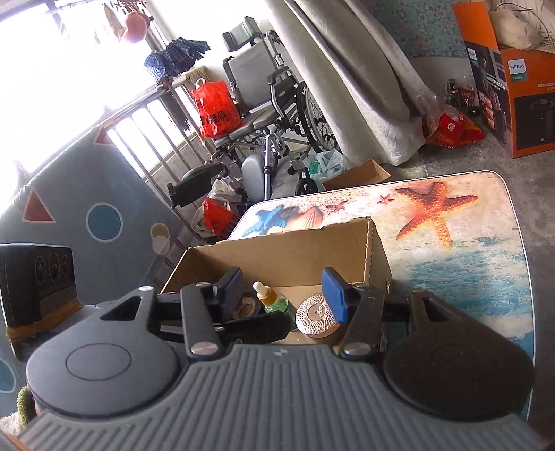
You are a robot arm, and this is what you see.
### Is point (327, 322) out past 5 inches from the camera?
A: Yes
B: No
A

### Out of point (216, 240) and point (172, 194), which is closer in?
A: point (172, 194)
B: point (216, 240)
A

### Tell me the distance from the camera to point (485, 152).
A: 19.9 inches
B: 39.2 inches
B

### Is it the case that point (473, 68) lies farther from the camera than point (169, 232)?
A: No
B: Yes
A

### Tell me if point (376, 99) is nearer to the camera than 30 inches.
A: No
B: Yes
A

